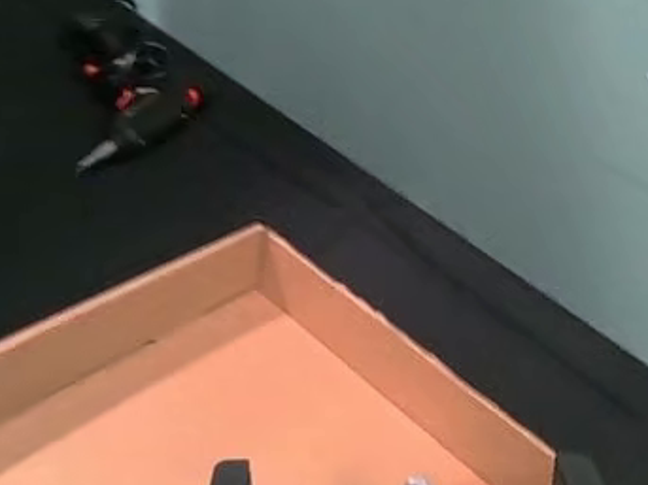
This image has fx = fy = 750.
Estimate the true distance between pixel (560, 389) and pixel (486, 36).
=> Somewhere around 432 mm.
Quick sanity check: pixel (257, 287) more than 190 mm out from the camera?
=> Yes
Compare the depth of pixel (486, 36) and pixel (560, 389); which is closer to the camera?
=> Pixel (560, 389) is the nearer one.
how far is it pixel (580, 225) to pixel (257, 287)
=> Just about 423 mm.
I want the one farther from the camera, pixel (580, 225) or pixel (467, 367).
=> Pixel (580, 225) is more distant.
depth from camera for pixel (248, 293)
=> Looks like 393 mm.
Along the viewing direction, how far away is pixel (250, 310)?
=> The camera is 384 mm from pixel (250, 310).
